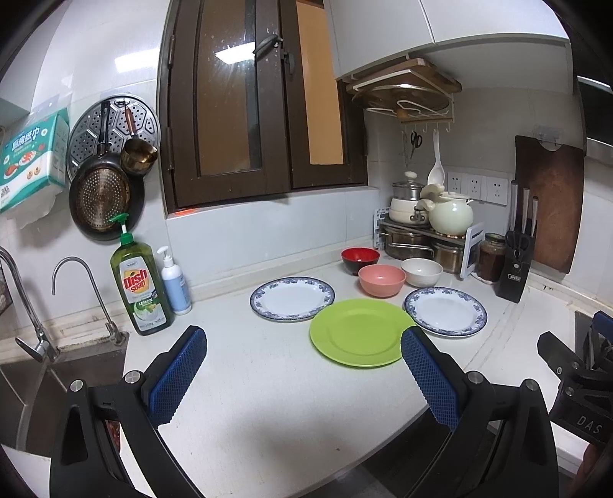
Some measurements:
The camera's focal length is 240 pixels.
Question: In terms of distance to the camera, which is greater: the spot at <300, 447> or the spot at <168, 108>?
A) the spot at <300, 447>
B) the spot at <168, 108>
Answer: B

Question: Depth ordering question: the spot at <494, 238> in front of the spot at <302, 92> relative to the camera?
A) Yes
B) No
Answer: A

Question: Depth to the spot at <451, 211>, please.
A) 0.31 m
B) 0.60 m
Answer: B

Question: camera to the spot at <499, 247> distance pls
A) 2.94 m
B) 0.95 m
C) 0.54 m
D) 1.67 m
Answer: C

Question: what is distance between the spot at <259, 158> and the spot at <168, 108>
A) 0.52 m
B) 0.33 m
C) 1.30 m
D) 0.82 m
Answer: B

